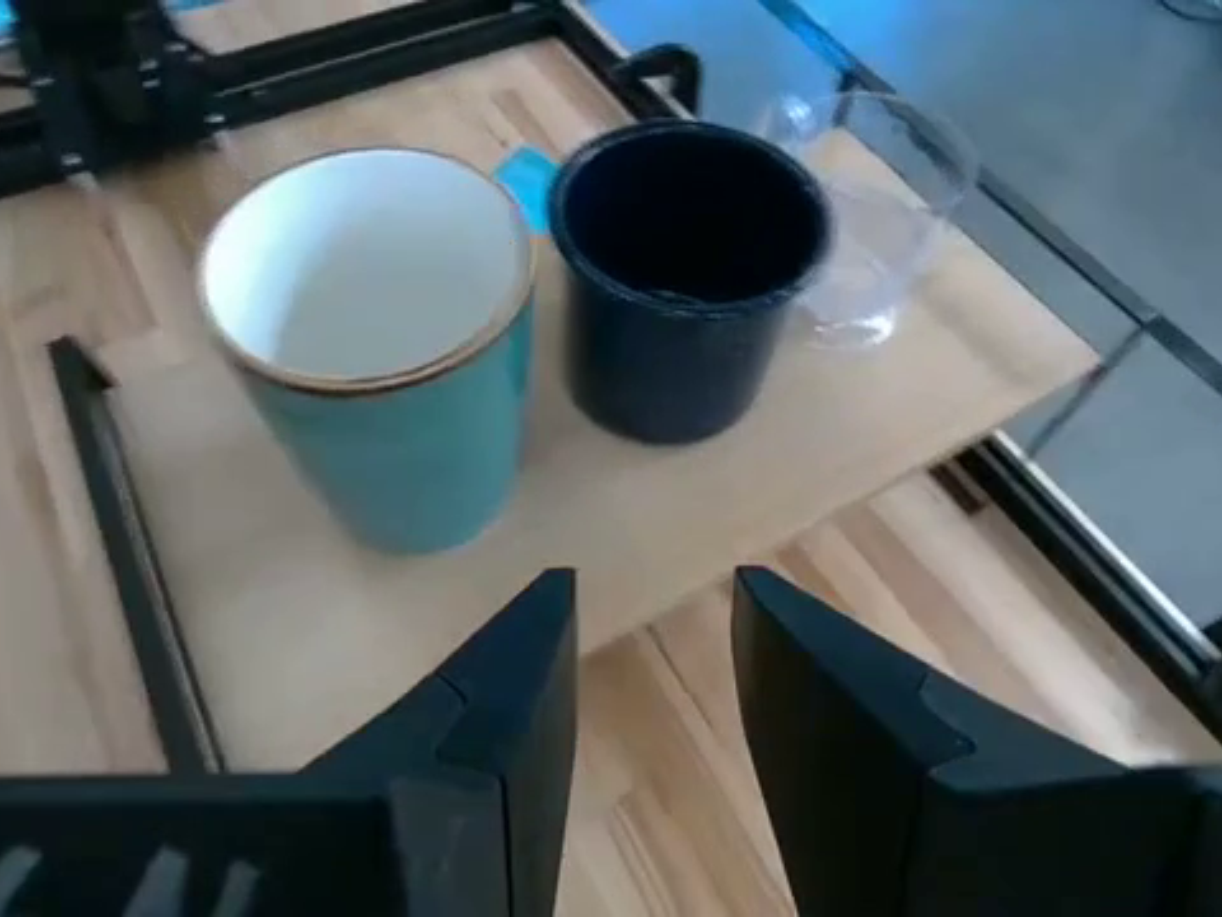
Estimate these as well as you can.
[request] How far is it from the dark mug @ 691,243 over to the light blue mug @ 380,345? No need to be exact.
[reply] Somewhere around 17 cm.
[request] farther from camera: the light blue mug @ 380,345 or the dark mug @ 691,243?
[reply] The dark mug is the farther one.
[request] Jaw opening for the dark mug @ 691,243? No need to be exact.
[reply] 9 cm or so.
